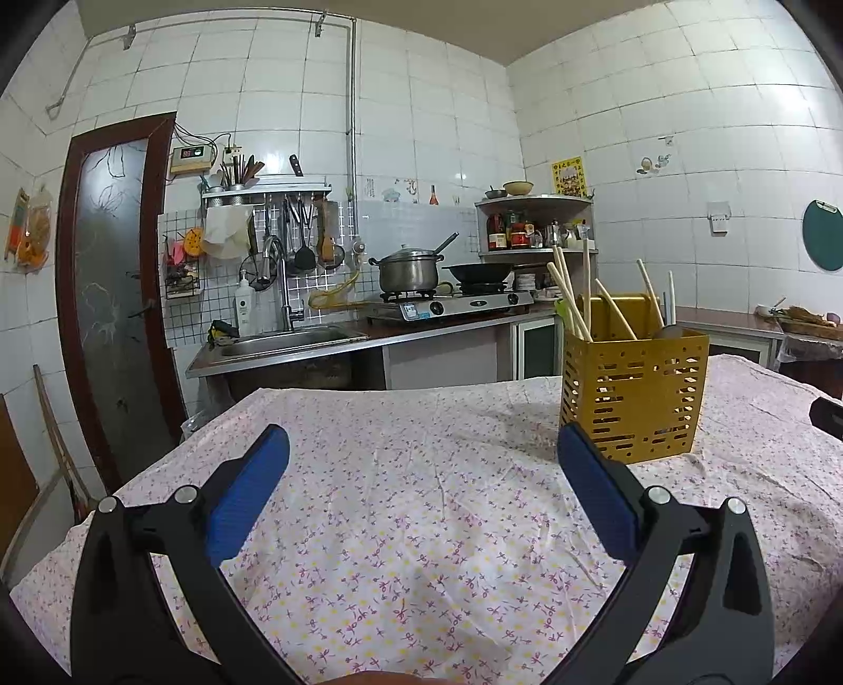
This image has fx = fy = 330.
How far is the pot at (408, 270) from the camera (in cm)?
131.2
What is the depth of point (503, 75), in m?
1.933
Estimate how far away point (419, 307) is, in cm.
116.2
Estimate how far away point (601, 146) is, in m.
1.535
